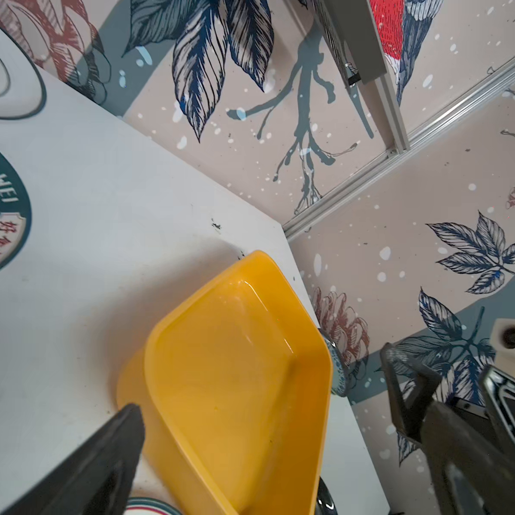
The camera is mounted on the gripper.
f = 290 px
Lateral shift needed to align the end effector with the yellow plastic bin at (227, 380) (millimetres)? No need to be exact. 73 left
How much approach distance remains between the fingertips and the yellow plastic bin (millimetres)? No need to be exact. 216
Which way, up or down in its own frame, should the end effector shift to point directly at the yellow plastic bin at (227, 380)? down
